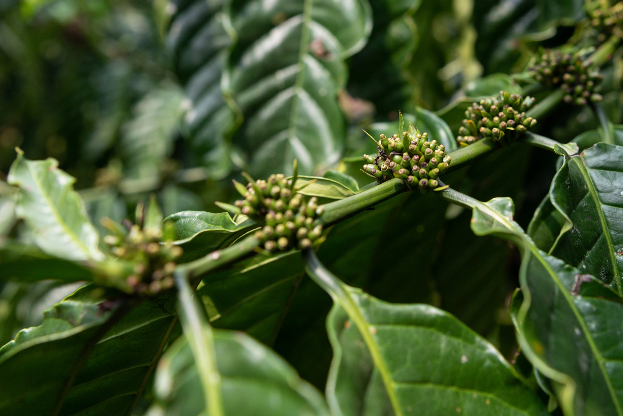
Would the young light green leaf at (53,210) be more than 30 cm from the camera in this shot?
no
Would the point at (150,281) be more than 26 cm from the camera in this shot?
no
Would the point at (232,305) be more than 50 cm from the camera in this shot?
no
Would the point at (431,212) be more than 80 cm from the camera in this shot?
no
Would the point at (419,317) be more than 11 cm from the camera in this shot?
yes
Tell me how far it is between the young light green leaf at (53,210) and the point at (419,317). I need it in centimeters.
13.3
